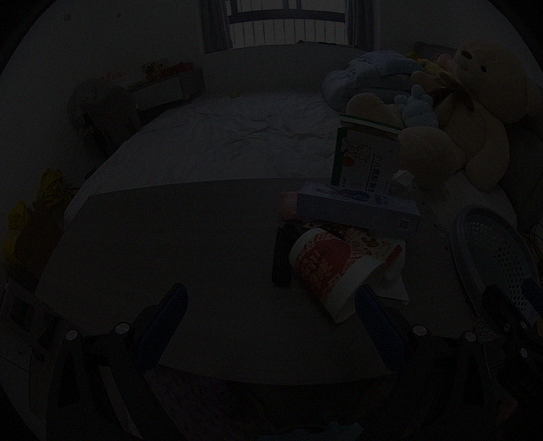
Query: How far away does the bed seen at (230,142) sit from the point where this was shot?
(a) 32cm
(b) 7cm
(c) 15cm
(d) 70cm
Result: (d) 70cm
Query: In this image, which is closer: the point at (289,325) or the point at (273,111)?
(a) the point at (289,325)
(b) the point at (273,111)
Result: (a) the point at (289,325)
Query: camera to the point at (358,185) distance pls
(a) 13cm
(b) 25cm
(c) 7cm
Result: (b) 25cm
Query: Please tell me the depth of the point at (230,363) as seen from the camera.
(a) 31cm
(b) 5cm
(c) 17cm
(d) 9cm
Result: (c) 17cm
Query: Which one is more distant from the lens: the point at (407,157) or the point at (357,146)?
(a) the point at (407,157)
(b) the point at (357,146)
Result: (a) the point at (407,157)
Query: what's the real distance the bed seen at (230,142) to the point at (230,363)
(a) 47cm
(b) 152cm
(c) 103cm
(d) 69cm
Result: (d) 69cm
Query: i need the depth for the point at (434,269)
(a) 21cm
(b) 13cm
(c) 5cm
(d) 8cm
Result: (a) 21cm
